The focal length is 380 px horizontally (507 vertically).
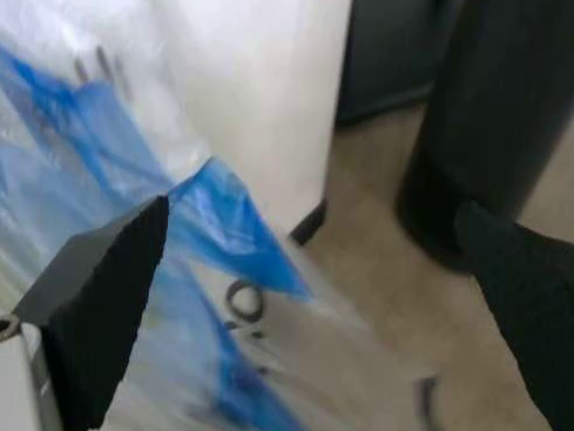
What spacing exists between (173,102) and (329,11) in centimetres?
30.8

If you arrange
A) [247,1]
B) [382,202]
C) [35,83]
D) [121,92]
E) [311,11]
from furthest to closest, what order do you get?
[382,202] → [311,11] → [247,1] → [121,92] → [35,83]

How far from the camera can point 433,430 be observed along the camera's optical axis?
2.090 ft

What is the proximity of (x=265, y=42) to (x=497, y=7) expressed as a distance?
344mm

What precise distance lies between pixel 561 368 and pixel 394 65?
114.3 centimetres

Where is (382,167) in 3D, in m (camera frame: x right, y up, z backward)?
(0.243, 0.092, -0.972)

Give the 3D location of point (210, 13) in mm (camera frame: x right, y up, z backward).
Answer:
(-78, 157, -390)

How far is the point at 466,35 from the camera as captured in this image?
1.975 feet

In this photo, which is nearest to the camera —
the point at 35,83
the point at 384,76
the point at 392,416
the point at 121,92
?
the point at 35,83

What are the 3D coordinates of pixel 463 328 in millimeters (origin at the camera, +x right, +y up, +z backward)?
(340, -163, -740)

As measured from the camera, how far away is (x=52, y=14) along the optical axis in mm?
241

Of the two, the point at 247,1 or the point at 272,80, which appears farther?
the point at 272,80

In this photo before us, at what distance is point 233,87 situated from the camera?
1.513ft

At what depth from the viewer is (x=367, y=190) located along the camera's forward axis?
0.927m

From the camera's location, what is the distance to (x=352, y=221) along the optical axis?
2.867ft

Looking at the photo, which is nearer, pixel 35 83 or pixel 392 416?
pixel 35 83

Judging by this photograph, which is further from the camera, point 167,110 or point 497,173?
point 497,173

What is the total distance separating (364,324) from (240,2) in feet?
1.636

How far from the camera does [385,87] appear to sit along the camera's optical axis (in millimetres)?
1078

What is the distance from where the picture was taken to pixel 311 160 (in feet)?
2.325

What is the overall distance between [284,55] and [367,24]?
0.853m

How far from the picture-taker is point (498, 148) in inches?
24.62

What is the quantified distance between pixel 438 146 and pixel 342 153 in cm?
32.5
